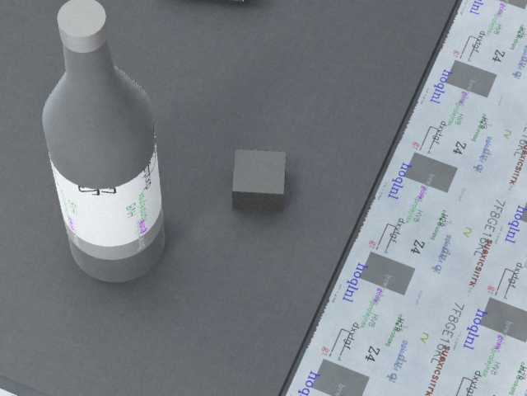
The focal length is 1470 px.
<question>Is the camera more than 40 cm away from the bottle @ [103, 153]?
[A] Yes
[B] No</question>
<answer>[A] Yes</answer>
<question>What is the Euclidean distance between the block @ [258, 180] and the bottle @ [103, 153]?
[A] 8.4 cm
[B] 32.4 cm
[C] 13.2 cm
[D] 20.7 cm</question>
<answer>[D] 20.7 cm</answer>
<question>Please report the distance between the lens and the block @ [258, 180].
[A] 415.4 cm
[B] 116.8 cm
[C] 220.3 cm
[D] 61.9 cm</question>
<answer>[B] 116.8 cm</answer>
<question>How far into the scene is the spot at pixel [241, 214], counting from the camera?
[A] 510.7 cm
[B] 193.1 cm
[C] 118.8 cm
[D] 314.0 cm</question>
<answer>[C] 118.8 cm</answer>
